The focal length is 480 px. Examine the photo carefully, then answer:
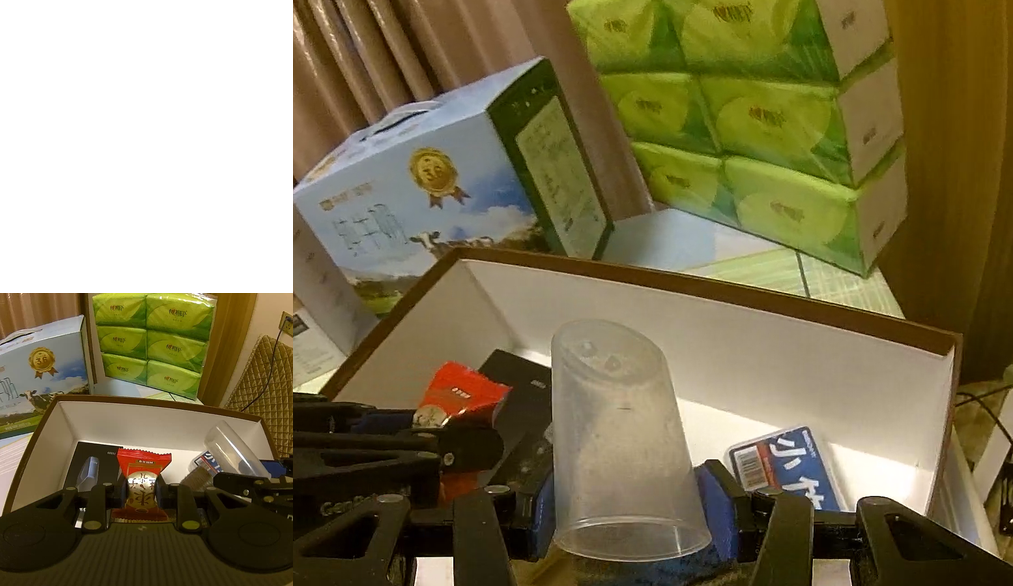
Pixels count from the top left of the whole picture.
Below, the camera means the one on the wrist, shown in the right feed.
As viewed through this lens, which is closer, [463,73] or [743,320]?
[743,320]

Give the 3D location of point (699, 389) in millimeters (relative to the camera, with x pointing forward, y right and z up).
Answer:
(311, 30, -62)

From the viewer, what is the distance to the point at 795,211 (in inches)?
14.99

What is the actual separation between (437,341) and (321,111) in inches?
50.19

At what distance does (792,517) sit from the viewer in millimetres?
80

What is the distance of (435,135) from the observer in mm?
335

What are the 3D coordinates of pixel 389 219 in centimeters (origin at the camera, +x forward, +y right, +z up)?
(40.0, -23.9, 7.3)

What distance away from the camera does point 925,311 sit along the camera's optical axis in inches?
25.16

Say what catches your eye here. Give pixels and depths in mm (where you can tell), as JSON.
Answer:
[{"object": "clear plastic cup", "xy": [620, 442]}, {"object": "blue-labelled pack", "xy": [789, 469], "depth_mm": 241}, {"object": "candy packet", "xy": [458, 400], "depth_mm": 193}]

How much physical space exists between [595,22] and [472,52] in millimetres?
936

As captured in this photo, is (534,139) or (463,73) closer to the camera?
(534,139)

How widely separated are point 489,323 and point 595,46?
0.887ft

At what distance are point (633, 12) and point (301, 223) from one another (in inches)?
17.13

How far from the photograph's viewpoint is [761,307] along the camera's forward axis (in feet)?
0.753

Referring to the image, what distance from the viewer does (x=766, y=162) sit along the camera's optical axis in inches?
14.80

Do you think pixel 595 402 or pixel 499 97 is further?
pixel 499 97

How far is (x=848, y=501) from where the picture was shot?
9.72 inches

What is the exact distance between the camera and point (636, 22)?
0.353 meters
